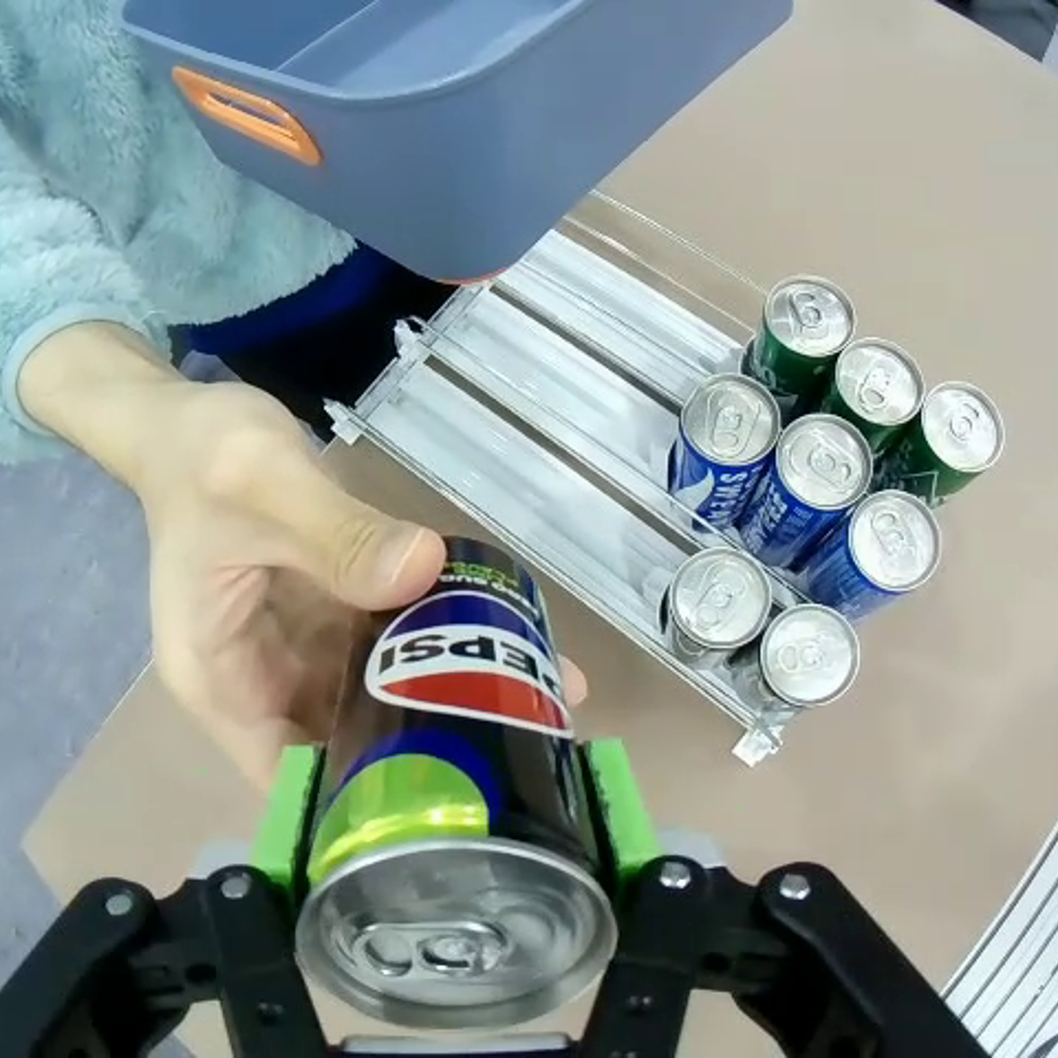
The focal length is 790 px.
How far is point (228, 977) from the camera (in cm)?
8.5
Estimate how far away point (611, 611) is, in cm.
51.1
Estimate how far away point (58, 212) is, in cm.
27.7
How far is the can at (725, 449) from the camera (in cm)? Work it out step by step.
Actual size ≈ 5.0 cm
Opposite edges: (679, 426), (764, 469)
Size in the image = √((764 - 679)² + (469 - 426)²) = 95 px
Distance = focal length × actual size / size in the image = 790 × 5.0 / 95 = 41.6 cm
